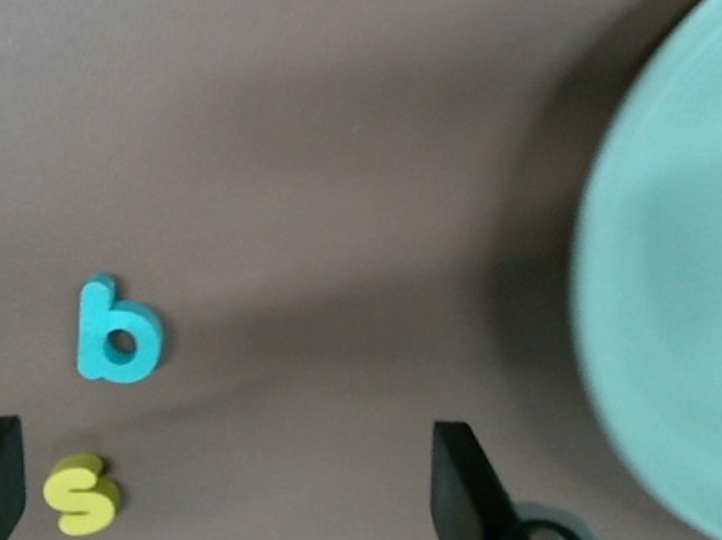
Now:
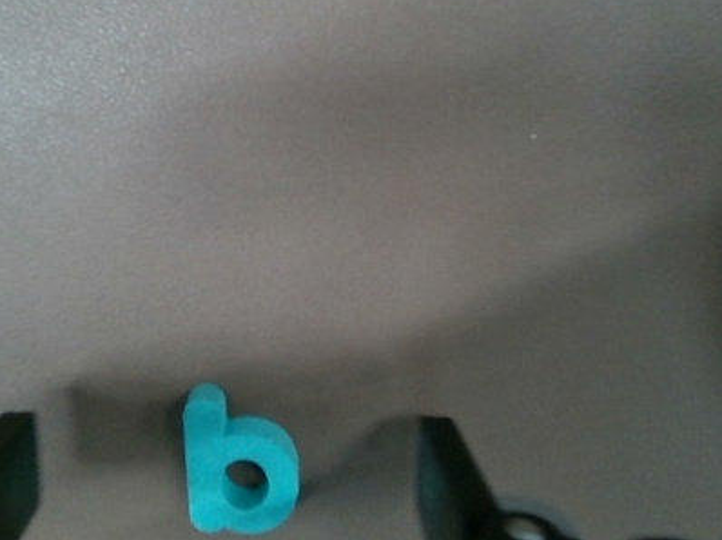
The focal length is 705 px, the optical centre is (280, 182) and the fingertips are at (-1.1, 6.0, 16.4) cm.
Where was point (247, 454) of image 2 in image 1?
[125, 326]
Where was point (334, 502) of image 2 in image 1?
[183, 367]
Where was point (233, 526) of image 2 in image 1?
[108, 376]
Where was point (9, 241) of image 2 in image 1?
out of view
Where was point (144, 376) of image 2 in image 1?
[57, 260]
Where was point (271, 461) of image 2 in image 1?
[141, 333]
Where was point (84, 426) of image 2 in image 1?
[5, 290]
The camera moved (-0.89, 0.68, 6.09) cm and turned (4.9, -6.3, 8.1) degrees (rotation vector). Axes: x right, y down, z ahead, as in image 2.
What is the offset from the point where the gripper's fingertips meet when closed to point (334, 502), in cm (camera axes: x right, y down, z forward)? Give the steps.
Same point in image 1: (183, 367)
Lens distortion: small
With the camera's turn undone = (183, 367) rotated by (-4.9, 6.3, -8.1) degrees = (291, 438)
Disparity in y = 438 - 502 = -64 px
Pixels from centre = 438 - 182 = 256 px
Depth = (focal length * move down - pixels from centre * move ahead) / disparity = (705 * 0.68 - 256 * 6.09) / (-64) = (479.4 - 1559.04) / (-64) = -1079.64 / (-64) = 16.9 cm
Right of the camera = (x - centre x) * depth / focal length = (334 - 280) * 16.9 / 705 = 1.3 cm
Down from the camera = (y - centre y) * depth / focal length = (502 - 182) * 16.9 / 705 = 7.7 cm
From the fingertips = (right, down, depth) - fingertips = (1.3, 7.7, 16.9) - (-1.1, 6.0, 16.4) = (2.4, 1.7, 0.5) cm
Between the fingers? no
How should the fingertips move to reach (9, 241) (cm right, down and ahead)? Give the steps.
Same point in image 1: out of view, so can't triangulate
Depth ≈ 15.5 cm
Right of the camera = (x - centre x) * depth / focal length = (9 - 280) * 15.5 / 705 = -6.0 cm
Down from the camera = (y - centre y) * depth / focal length = (241 - 182) * 15.5 / 705 = 1.3 cm
From the fingertips = (right, down, depth) - fingertips = (-6.0, 1.3, 15.5) - (-1.1, 6.0, 16.4) = (-4.9, -4.7, -0.9) cm
Between the fingers? no
